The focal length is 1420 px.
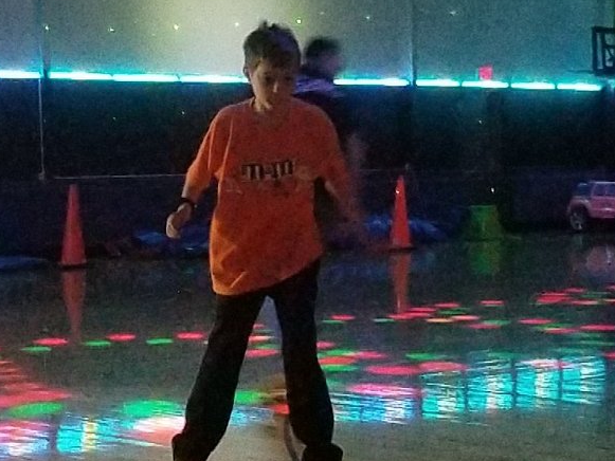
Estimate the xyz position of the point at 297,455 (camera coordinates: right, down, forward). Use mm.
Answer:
(-30, 708, 4462)

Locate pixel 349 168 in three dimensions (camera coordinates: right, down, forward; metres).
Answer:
(0.14, -0.20, 4.61)

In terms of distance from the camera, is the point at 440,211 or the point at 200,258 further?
the point at 440,211

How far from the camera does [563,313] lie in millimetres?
8952

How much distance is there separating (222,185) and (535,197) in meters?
17.3

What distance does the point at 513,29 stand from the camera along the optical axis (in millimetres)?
20762

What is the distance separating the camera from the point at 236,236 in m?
3.79

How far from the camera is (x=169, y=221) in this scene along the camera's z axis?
3759 mm

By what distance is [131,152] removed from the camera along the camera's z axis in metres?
15.9

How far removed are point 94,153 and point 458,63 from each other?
21.2 feet

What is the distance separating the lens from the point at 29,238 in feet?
48.7

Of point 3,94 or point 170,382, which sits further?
point 3,94

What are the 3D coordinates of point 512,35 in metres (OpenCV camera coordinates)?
(3.00, -2.85, 20.75)

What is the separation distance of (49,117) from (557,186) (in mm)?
8847

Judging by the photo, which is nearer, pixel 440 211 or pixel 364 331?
pixel 364 331

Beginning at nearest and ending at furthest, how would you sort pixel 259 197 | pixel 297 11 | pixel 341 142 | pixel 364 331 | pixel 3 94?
pixel 259 197, pixel 341 142, pixel 364 331, pixel 3 94, pixel 297 11

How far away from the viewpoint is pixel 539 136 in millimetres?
21235

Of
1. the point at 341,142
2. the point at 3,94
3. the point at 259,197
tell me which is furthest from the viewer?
the point at 3,94

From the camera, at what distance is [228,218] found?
3805 millimetres

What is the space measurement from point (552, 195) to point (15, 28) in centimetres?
924

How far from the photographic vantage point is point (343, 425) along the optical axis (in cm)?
510

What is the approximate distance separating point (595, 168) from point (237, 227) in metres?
18.8

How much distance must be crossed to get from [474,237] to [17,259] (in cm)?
677
